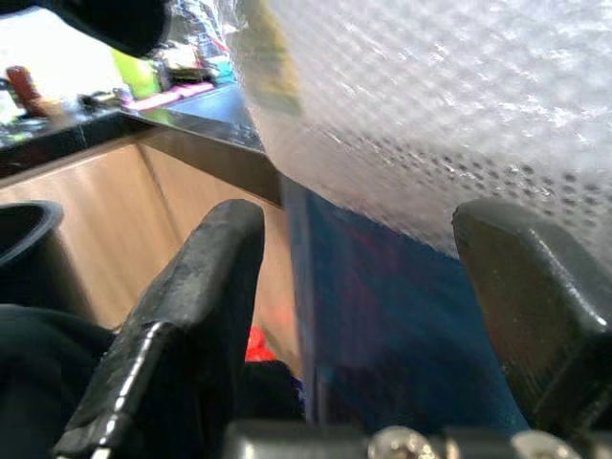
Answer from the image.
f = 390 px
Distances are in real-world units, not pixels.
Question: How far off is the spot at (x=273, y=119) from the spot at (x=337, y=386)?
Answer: 25.0 cm.

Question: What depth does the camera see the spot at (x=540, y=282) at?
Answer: 6.5 cm.

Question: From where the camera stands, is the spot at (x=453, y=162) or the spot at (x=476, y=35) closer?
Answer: The spot at (x=476, y=35).

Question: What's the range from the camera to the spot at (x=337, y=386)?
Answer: 36.4 cm.

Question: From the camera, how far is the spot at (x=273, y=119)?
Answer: 28.2 cm.

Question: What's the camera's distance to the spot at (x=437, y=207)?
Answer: 18.6 cm.

